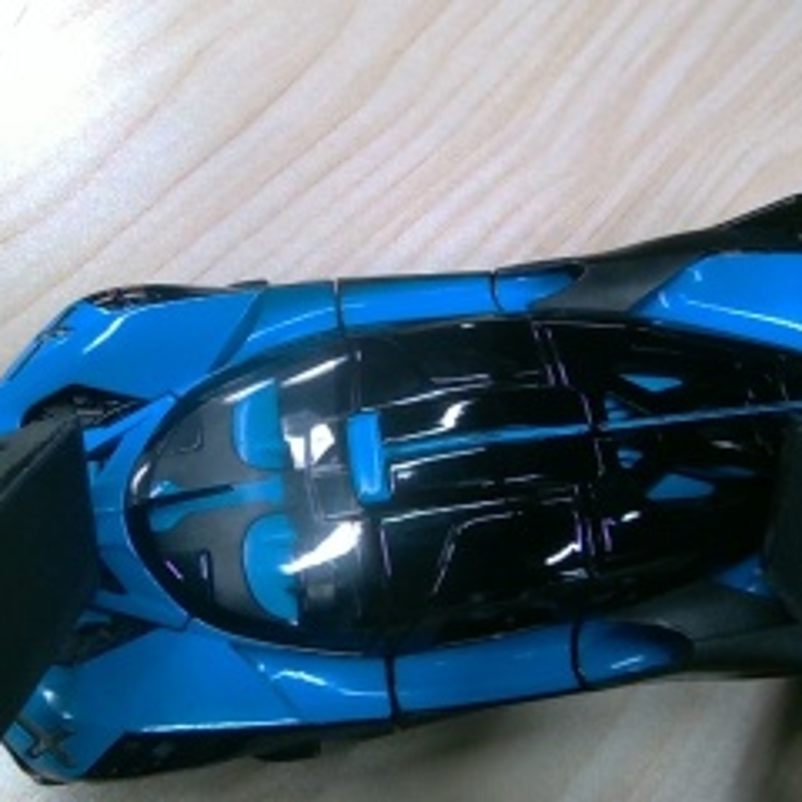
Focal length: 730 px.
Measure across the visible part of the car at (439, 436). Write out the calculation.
Actual span ≈ 6.2 cm
Opposite edges: (416, 276), (478, 706)
Span in pixels = √((478 − 416)² + (706 − 276)²) = 434 px
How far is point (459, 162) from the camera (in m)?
0.15
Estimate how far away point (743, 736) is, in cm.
11.3
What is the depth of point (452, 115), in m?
0.16
